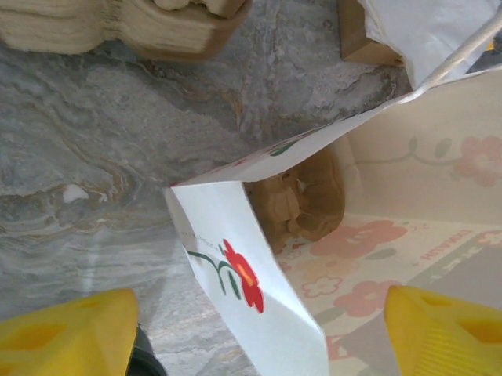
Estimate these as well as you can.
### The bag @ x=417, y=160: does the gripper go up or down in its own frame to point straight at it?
down

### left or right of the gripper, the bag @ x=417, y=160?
right

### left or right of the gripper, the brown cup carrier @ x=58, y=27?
left

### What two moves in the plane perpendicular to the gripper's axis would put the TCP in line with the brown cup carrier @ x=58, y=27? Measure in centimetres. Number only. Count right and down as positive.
(-14.8, -8.2)

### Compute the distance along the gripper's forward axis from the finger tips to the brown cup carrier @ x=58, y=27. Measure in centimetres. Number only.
18.3

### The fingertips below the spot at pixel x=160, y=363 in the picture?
no

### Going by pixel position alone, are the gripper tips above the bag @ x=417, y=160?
no

